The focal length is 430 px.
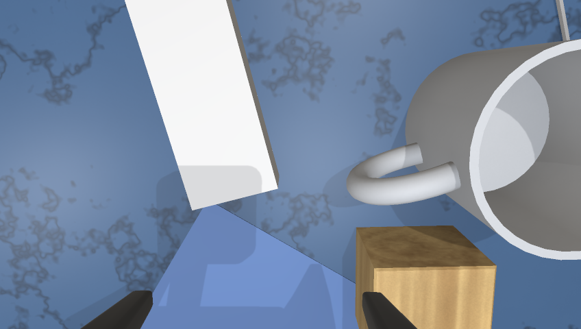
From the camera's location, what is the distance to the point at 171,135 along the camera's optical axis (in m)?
0.19

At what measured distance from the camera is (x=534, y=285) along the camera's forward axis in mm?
230

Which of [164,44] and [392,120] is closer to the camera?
[164,44]

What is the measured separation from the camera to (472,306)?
177 millimetres

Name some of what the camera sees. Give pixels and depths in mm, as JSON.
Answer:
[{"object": "mug", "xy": [510, 148], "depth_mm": 211}, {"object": "block", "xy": [426, 275], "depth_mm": 174}]

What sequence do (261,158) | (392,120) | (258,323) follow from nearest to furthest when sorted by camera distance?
(261,158), (392,120), (258,323)

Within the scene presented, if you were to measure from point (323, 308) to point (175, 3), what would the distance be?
0.547 ft

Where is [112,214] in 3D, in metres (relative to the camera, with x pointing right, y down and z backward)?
(-0.091, 0.025, -0.221)

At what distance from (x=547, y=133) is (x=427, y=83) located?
6.6 cm

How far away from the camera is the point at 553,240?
0.15 metres

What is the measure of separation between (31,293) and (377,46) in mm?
221

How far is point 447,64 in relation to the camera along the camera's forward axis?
199 millimetres

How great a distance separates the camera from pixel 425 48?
205 mm

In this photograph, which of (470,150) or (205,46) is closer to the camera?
(470,150)

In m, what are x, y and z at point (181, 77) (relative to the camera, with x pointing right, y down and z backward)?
(-0.046, -0.037, -0.182)

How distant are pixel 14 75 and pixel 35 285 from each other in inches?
4.30

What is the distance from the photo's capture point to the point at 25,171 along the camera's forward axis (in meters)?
0.22

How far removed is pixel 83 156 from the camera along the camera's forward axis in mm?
215
